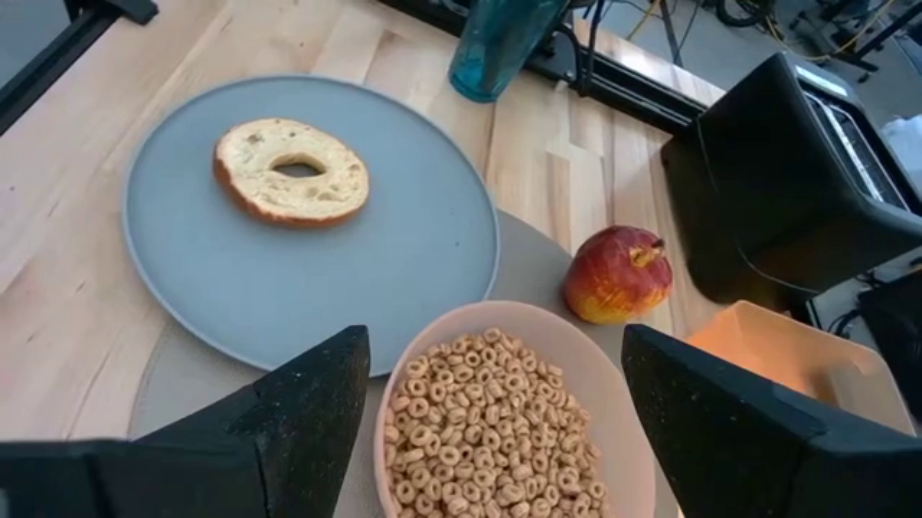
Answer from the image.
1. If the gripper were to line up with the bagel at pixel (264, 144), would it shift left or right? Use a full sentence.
Compared with the jaws, the bagel is off to the left.
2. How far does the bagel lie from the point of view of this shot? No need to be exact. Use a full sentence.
The camera is separated from the bagel by 14 in.
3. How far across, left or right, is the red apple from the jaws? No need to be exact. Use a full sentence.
Compared with the fingertips, the red apple sits off to the side by 4 in right.
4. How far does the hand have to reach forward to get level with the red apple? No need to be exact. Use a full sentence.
The approach-axis offset between the TCP and the red apple is 9 in.
